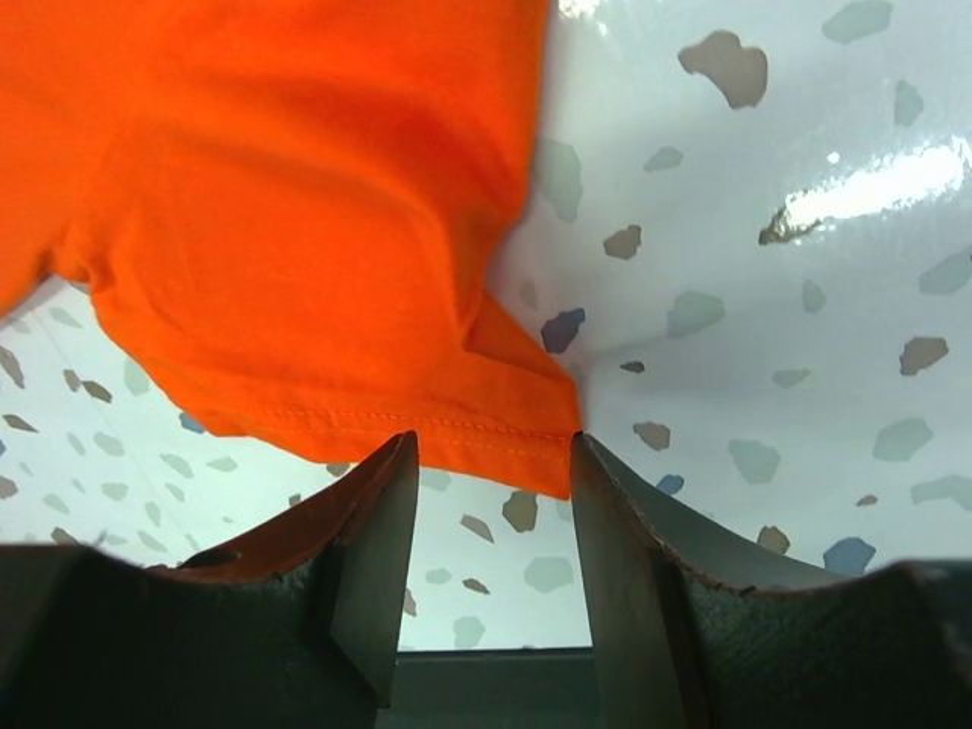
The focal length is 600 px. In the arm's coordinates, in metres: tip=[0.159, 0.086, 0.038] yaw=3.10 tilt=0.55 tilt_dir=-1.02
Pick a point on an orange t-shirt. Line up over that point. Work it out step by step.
Orange t-shirt: pixel (278, 186)
Where the gripper would land: (523, 400)
Gap right in the picture ≈ -0.071 m
Gap up in the picture ≈ 0.057 m
Picture right, in the arm's axes = (cos(yaw), sin(yaw)) = (cos(3.10), sin(3.10)) = (-0.999, 0.042)
Picture up, in the arm's axes = (-sin(yaw), cos(yaw)) = (-0.042, -0.999)
Move = gap right × picture right + gap up × picture up = -0.071 × (-0.999, 0.042) + 0.057 × (-0.042, -0.999) = (0.069, -0.060) m
Goal = tip + move = (0.159, 0.086) + (0.069, -0.060) = (0.228, 0.026) m
Distance to move = √(0.069² + (-0.060)²) = 0.091 m
Already lined up (within 0.02 m)? 0.091 ≥ 0.02, so no
